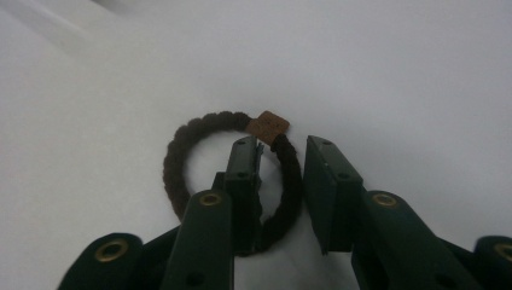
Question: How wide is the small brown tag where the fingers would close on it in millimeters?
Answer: The small brown tag has a width of 13 mm.

